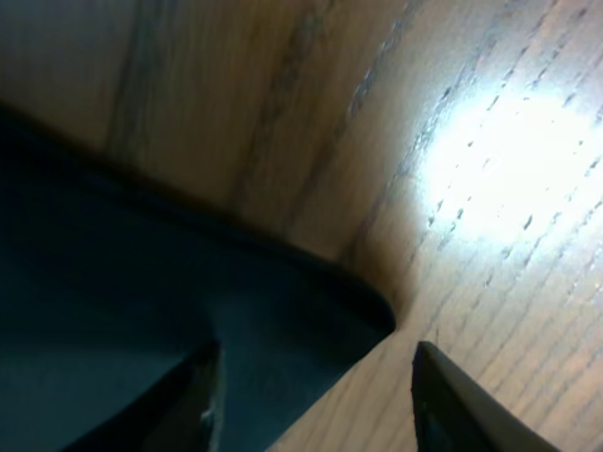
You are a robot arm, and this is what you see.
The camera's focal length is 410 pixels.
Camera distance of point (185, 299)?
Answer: I'd say 3.7in.
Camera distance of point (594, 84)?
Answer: 2.6in from the camera.
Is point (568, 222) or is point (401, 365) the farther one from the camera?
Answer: Point (401, 365) is further.
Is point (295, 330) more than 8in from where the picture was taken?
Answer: Nope.
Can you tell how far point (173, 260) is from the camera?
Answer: The camera is 3.5in from point (173, 260).
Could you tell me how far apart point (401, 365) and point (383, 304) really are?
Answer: Straight line: 1.0in.
